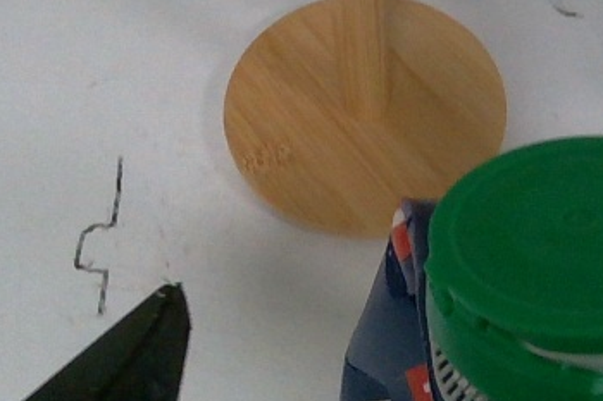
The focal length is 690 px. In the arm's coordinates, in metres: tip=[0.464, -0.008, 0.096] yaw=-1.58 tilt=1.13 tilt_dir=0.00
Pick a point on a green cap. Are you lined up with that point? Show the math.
Green cap: at (588, 255)
Going straight down, the gripper lands at: (439, 291)
Error right in the image ≈ 0.010 m
Error up in the image ≈ -0.013 m (measured in the arm's xy plane; from this camera angle, the point appears above the landing spot)
Image right, in the arm's axes = (cos(yaw), sin(yaw)) = (cos(-1.58), sin(-1.58)) = (-0.009, -1.000)
Image up, in the arm's axes = (-sin(yaw), cos(yaw)) = (1.000, -0.009)
Move = error right × image right + error up × image up = 0.010 × (-0.009, -1.000) + (-0.013) × (1.000, -0.009) = (-0.013, -0.010) m
Goal = tip + move = (0.464, -0.008) + (-0.013, -0.010) = (0.451, -0.018) m
Length of the move = √((-0.013)² + (-0.010)²) = 0.016 m
Lined up (within 0.02 m)? 0.016 < 0.02, so yes
